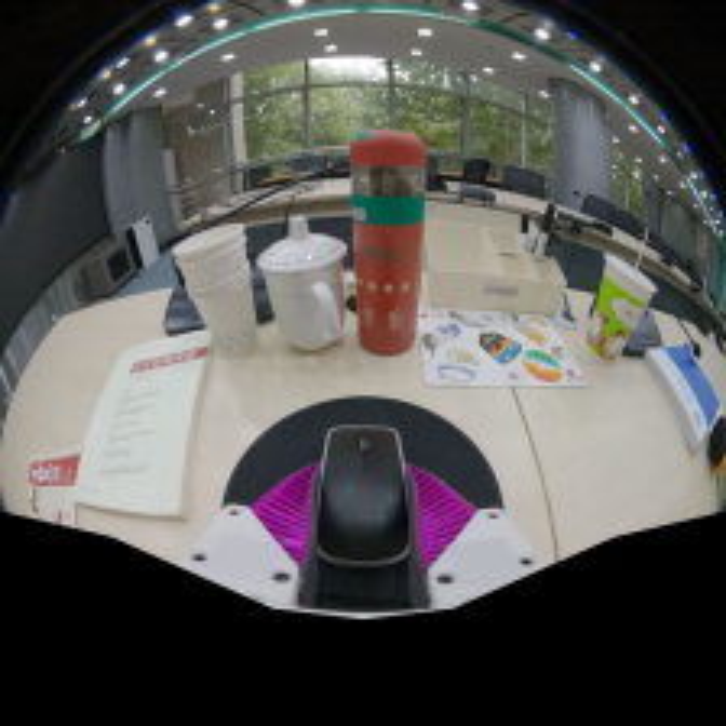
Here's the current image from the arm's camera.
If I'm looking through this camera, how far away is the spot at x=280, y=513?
101mm
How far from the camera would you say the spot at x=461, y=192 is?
1156mm
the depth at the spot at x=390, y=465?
151mm
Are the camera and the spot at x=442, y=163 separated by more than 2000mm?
Yes
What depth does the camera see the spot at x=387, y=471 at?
146mm
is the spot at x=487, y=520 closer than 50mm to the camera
No
